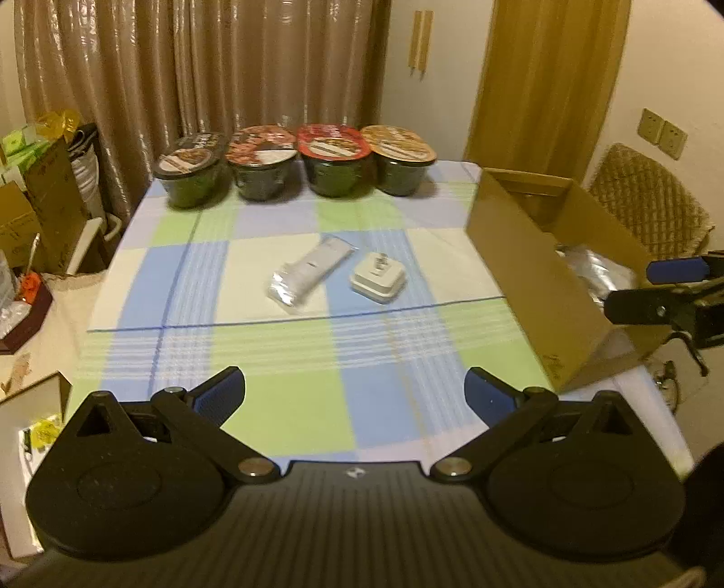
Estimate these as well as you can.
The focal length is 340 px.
Compute the depth of the curtain at x=203, y=68 in camera coordinates. I need it in centimeters. Round it. Use a full sentence.
Answer: The curtain at x=203, y=68 has a depth from the camera of 110 centimeters.
Compute the depth of the white plug adapter at x=378, y=281 in camera coordinates. I need it in centimeters. Round it. Use a full sentence.
Answer: The white plug adapter at x=378, y=281 has a depth from the camera of 43 centimeters.
Compute the depth of the spot at pixel x=280, y=447 in camera coordinates. I need it in centimeters. Round it. Use a full sentence.
Answer: The spot at pixel x=280, y=447 has a depth from the camera of 29 centimeters.
Compute the depth of the checked tablecloth at x=281, y=407 in camera coordinates. I need it in centimeters. Round it. Use a full sentence.
Answer: The checked tablecloth at x=281, y=407 has a depth from the camera of 32 centimeters.
Compute the depth of the white wrapped packet at x=310, y=273 in camera coordinates. I need it in centimeters. Round it. Use a full sentence.
Answer: The white wrapped packet at x=310, y=273 has a depth from the camera of 45 centimeters.
Compute the depth of the spot at pixel x=367, y=455 in camera coordinates. I need it in centimeters. Round it. Use a full sentence.
Answer: The spot at pixel x=367, y=455 has a depth from the camera of 29 centimeters.
